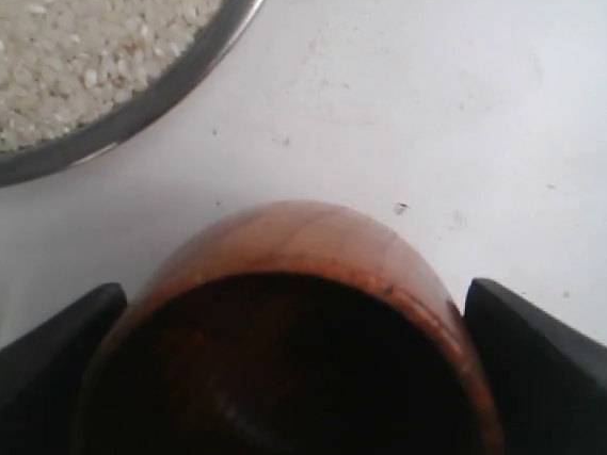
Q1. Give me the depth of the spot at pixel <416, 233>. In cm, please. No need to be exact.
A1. Maybe 19 centimetres.

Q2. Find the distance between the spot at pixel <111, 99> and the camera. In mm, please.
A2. Approximately 145 millimetres.

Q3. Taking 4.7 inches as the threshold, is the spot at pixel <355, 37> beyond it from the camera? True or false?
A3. true

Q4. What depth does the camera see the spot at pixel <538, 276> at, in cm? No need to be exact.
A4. Around 19 centimetres.

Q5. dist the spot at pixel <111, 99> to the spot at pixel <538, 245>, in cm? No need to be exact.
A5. Around 15 centimetres, point to point.

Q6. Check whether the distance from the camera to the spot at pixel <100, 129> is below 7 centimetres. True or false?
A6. false

